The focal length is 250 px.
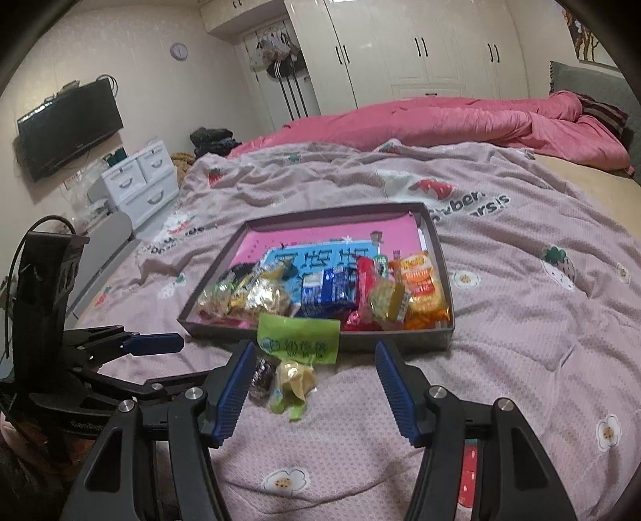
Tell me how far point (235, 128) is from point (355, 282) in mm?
2957

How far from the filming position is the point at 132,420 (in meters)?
0.053

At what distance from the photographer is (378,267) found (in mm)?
273

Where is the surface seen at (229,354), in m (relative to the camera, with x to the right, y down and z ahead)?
(-0.096, 0.081, 0.249)

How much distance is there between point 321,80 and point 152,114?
1678 millimetres

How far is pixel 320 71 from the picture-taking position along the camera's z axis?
185.7 centimetres

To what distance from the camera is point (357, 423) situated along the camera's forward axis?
0.556ft

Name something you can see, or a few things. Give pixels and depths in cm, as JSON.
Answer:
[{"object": "tray", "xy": [441, 257], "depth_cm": 24.2}, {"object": "bed", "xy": [501, 281], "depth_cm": 22.6}, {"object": "bedspread", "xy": [501, 361], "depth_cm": 15.2}, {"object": "green snack packet", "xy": [297, 346], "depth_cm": 21.1}, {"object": "pink quilt", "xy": [441, 120], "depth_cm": 57.0}]

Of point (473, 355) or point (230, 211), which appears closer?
point (473, 355)

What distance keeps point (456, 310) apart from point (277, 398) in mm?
189

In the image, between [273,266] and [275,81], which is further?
[275,81]

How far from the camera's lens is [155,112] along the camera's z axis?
1358 millimetres

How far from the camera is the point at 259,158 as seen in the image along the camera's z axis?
65.5 centimetres

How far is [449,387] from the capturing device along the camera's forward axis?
0.165 m

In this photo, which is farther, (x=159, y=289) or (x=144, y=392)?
(x=159, y=289)

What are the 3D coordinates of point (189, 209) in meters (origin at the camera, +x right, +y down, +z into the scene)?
(-0.368, -0.202, 0.618)

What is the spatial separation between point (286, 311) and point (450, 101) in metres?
1.450

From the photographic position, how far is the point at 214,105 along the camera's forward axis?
200.5 cm
